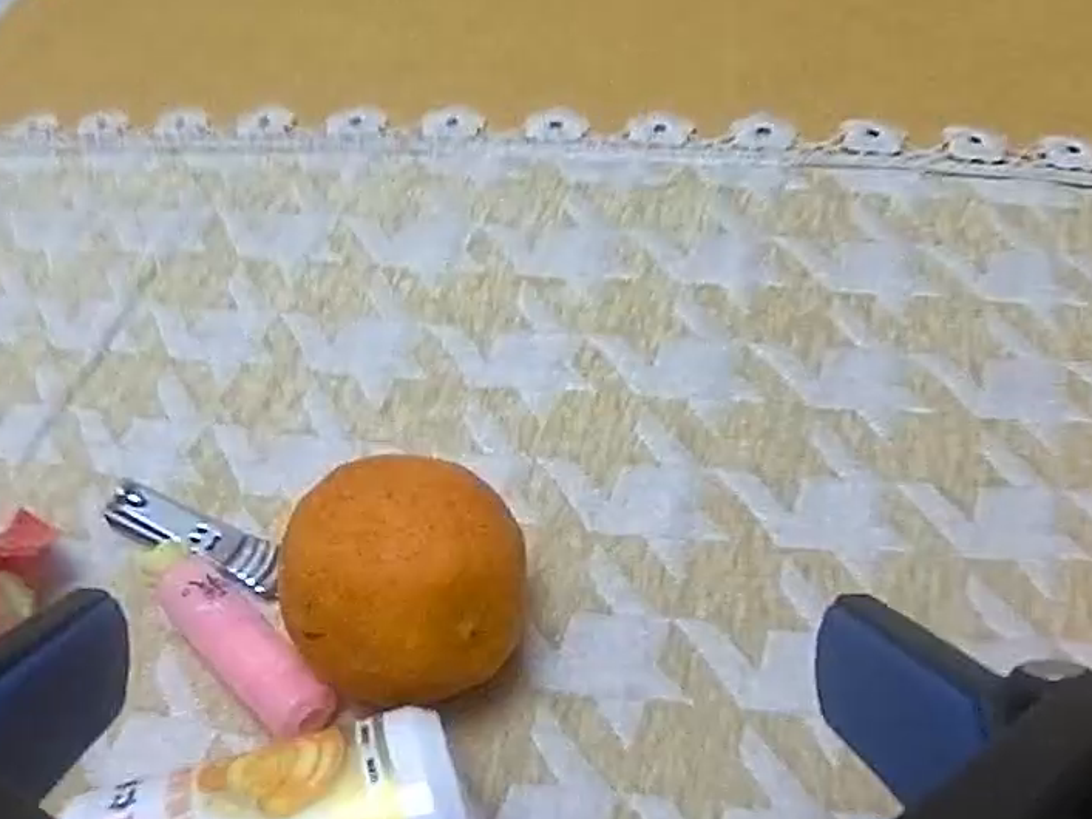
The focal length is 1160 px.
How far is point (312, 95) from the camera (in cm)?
42.3
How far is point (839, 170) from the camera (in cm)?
35.4
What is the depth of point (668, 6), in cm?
43.2
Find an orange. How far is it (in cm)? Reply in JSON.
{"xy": [403, 561], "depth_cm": 22.1}
